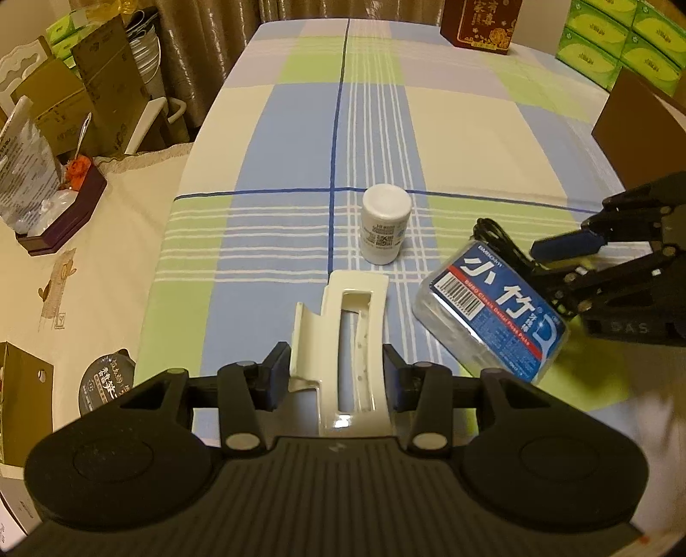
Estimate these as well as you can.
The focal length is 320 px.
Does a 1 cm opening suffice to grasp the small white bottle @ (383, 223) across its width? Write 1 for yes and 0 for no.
0
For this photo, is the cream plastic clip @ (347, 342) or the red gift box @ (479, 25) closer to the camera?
the cream plastic clip
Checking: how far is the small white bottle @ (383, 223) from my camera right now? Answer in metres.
about 0.166 m
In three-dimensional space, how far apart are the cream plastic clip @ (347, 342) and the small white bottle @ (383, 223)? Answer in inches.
about 2.5 in
